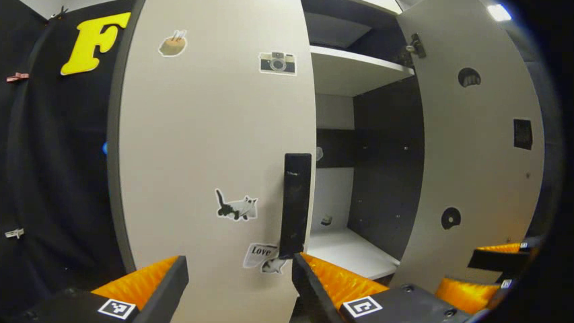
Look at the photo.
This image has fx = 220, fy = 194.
Point (x=230, y=260) lies at roughly 10.0 inches from the camera.
The distance of point (x=230, y=260) from point (x=179, y=116) is about 8.8 inches.
From the lens, point (x=179, y=278) is about 4.3 inches away.
Measured from the camera, point (x=414, y=233) is 13.3 inches away.
The vector from point (x=179, y=278) to point (x=125, y=189) has a length of 6.9 inches.
The depth of point (x=217, y=238) is 9.7 inches.
The direct distance between point (x=234, y=135) and point (x=217, y=238) works out to 5.9 inches.
As far as I can tell, point (x=125, y=189) is 8.4 inches from the camera.
